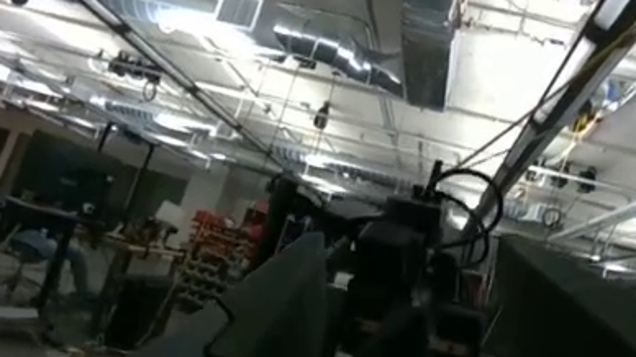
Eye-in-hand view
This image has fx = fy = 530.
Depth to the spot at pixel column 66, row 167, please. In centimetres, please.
399.9 centimetres
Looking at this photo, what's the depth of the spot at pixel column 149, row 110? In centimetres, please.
537.4 centimetres
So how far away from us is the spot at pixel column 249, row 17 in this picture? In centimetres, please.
350.2 centimetres
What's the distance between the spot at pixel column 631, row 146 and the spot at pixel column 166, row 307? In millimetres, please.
3821 millimetres
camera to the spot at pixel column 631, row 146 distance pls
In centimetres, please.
399.0 centimetres
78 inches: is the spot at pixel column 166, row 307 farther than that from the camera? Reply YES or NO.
YES
